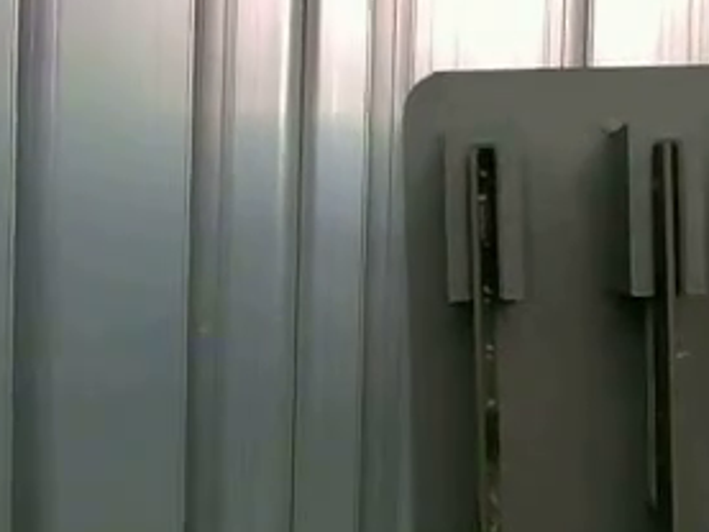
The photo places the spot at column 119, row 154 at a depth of 23.5 centimetres.
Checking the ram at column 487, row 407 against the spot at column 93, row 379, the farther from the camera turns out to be the spot at column 93, row 379.
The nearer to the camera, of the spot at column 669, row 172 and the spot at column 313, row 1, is the spot at column 669, row 172.
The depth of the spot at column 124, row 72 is 23.5 centimetres.
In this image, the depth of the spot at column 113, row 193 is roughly 23.5 centimetres.
